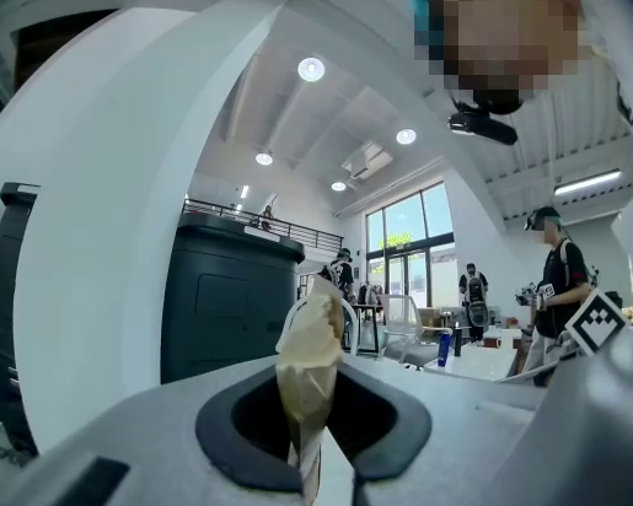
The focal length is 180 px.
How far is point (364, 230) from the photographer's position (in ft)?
22.226

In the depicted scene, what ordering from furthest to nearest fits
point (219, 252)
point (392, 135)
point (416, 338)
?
point (392, 135) > point (416, 338) > point (219, 252)

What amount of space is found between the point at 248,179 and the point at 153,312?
5.997 metres

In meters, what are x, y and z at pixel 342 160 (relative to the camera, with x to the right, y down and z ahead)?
(0.859, -3.051, 5.770)

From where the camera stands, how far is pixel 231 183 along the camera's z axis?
5.249 m

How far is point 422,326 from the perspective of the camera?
155.4cm

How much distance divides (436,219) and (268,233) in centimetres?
565.0

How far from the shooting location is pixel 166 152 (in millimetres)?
225

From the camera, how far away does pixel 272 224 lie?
595.0cm

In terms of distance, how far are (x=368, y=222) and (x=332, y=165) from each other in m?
2.494

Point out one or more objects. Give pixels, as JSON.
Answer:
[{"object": "windows", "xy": [440, 211]}, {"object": "flat tan paper package", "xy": [311, 365]}]

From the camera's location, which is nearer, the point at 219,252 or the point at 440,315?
the point at 219,252

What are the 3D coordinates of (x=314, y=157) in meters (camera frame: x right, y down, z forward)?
(-0.061, -3.138, 5.771)

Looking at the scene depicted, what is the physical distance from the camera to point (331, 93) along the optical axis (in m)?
3.773

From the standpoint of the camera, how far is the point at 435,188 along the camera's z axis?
494.8 cm

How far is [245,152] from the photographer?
5.268 m

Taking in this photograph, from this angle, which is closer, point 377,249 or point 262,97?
point 262,97

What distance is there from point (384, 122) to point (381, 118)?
0.141 m
